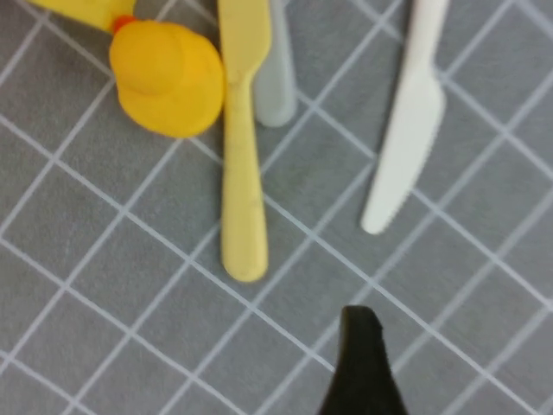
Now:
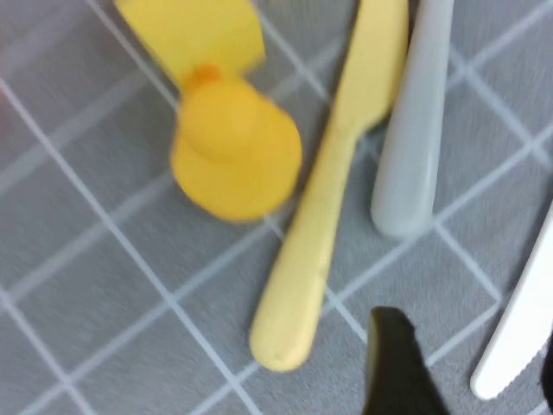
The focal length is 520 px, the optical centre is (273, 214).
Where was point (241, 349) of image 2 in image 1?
[187, 235]
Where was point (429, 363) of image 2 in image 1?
[329, 218]
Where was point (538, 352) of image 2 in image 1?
[408, 190]
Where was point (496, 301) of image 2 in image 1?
[370, 159]
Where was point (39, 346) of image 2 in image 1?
[35, 265]
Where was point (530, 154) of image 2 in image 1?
[380, 31]
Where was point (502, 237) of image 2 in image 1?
[368, 107]
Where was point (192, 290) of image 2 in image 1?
[138, 200]
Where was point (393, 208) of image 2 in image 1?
[275, 105]
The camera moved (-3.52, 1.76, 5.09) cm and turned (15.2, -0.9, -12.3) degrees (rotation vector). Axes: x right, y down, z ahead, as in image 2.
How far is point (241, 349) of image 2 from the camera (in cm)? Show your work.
Match in image 1: (187, 235)
Lens distortion: small
Without the rotation = (187, 235) rotated by (-15.2, 0.9, 12.3) degrees = (174, 357)
Parallax in x = 174 - 241 = -67 px
Pixels from centre = 174 - 273 = -99 px
Depth = (focal length · move right - pixels from centre · move ahead) / parallax = (520 · (-3.52) - (-99) · 5.09) / (-67) = (-1830.4 - (-503.91)) / (-67) = -1326.49 / (-67) = 19.8 cm
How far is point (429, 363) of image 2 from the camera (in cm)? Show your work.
Match in image 1: (329, 218)
Lens distortion: small
Without the rotation = (329, 218) rotated by (-15.2, 0.9, 12.3) degrees = (322, 372)
Parallax in x = 322 - 429 = -107 px
Pixels from centre = 322 - 273 = 49 px
Depth = (focal length · move right - pixels from centre · move ahead) / parallax = (520 · (-3.52) - 49 · 5.09) / (-107) = (-1830.4 - 249.41) / (-107) = -2079.81 / (-107) = 19.4 cm
